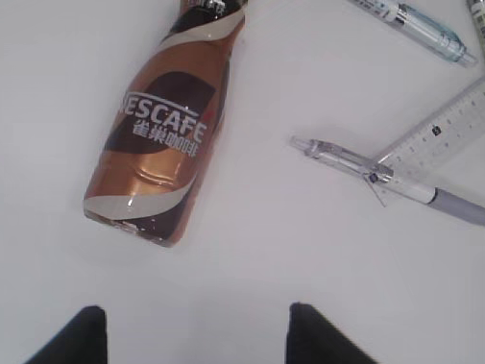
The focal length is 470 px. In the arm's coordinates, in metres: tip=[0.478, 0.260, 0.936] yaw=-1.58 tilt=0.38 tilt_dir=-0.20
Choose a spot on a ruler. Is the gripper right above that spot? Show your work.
Ruler: pixel (467, 117)
Going straight down, the gripper lands at: (172, 266)
Gap right in the image ≈ 0.183 m
Gap up in the image ≈ 0.095 m
Image right, in the arm's axes = (cos(yaw), sin(yaw)) = (cos(-1.58), sin(-1.58)) = (-0.009, -1.000)
Image up, in the arm's axes = (-sin(yaw), cos(yaw)) = (1.000, -0.009)
Move = gap right × image right + gap up × image up = 0.183 × (-0.009, -1.000) + 0.095 × (1.000, -0.009) = (0.093, -0.184) m
New position = tip + move = (0.478, 0.260) + (0.093, -0.184) = (0.571, 0.076) m
Length of the move = √(0.093² + (-0.184)²) = 0.206 m
Lined up (within 0.02 m)? 0.206 ≥ 0.02, so no
